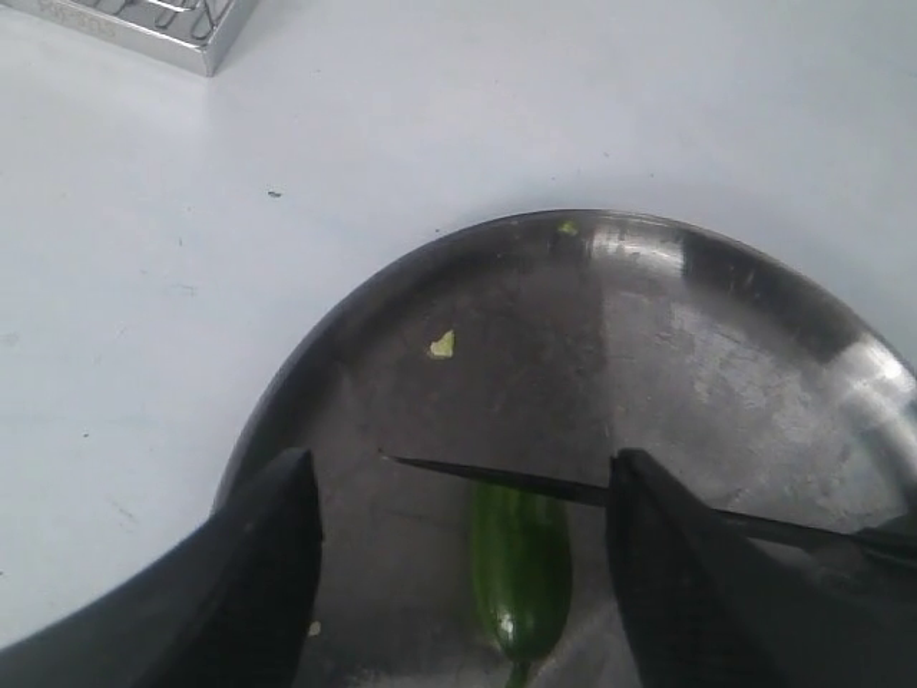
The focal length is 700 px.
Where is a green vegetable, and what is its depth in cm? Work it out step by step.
Pixel: (519, 572)
Edge pixels: (472, 585), (572, 585)
Size in the image = 572 - 472 = 100 px
True size ≈ 2.9 cm
Depth = focal length * true size / size in the image = 700 * 2.9 / 100 = 20.3 cm
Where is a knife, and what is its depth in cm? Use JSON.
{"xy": [573, 492], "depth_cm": 23.7}
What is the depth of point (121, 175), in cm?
26.6
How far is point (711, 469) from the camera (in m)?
0.25
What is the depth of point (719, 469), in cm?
24.9
